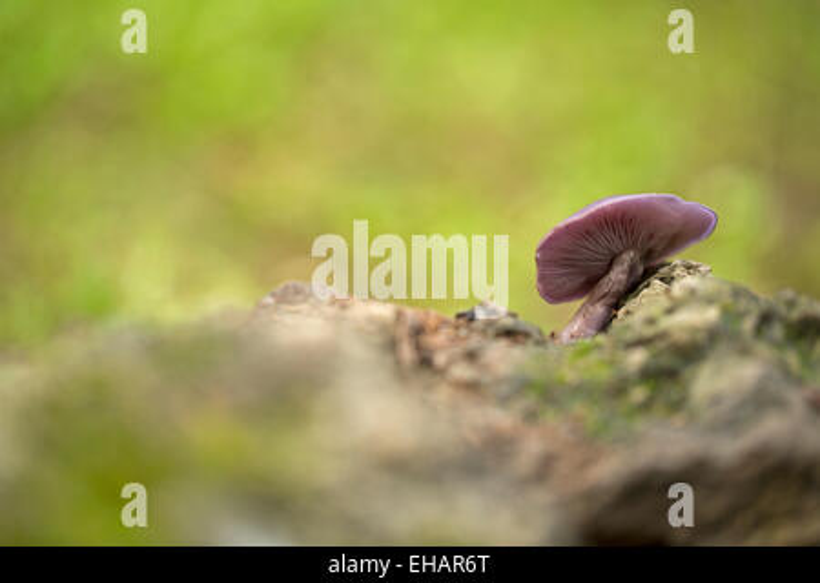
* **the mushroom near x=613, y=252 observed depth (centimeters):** 29.1
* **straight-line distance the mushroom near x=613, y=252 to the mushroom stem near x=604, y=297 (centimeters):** 1.3
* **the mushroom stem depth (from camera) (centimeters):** 28.6
